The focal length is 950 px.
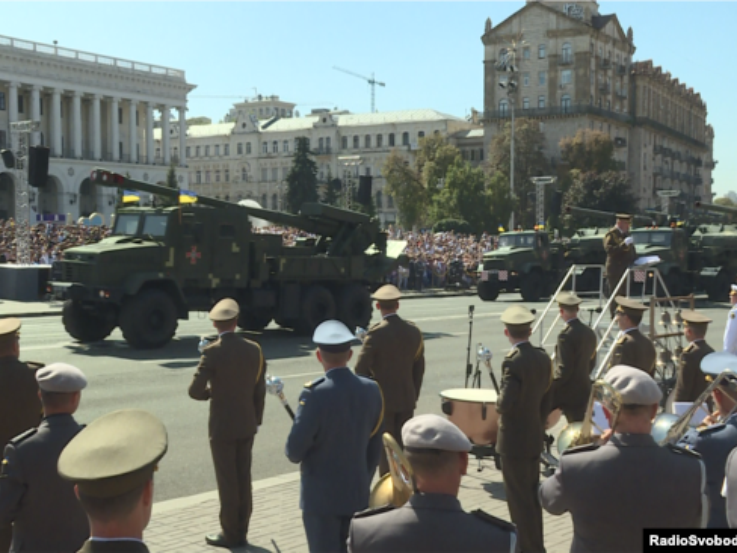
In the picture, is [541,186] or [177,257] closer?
[177,257]

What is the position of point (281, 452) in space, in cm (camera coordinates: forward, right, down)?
(1034, -94, 191)

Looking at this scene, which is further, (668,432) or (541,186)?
(541,186)

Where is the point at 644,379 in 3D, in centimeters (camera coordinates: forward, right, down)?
(416, 120, 45)

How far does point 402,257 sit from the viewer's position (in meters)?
24.7

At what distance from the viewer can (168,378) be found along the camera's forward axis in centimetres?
1481

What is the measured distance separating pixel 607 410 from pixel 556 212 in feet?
133

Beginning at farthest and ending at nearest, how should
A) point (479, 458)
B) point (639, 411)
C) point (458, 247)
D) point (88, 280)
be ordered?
point (458, 247) > point (88, 280) > point (479, 458) > point (639, 411)

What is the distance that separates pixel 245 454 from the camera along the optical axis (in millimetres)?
7196

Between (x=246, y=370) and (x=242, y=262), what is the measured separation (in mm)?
13270

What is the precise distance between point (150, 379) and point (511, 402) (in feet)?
29.3

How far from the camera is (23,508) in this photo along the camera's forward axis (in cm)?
449

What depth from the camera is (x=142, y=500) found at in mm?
3103

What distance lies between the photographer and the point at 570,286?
104 ft

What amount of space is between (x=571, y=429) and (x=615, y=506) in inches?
105

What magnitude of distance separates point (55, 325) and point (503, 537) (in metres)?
21.5

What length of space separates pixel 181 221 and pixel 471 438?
463 inches

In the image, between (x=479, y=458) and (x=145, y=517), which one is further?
(x=479, y=458)

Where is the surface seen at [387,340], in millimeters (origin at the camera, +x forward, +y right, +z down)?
(7934, 157, 534)

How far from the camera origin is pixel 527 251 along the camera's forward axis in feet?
108

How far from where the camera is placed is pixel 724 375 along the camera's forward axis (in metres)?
5.19

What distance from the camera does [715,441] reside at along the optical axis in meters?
4.96

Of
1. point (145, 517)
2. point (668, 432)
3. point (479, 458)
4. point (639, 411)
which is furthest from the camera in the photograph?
point (479, 458)
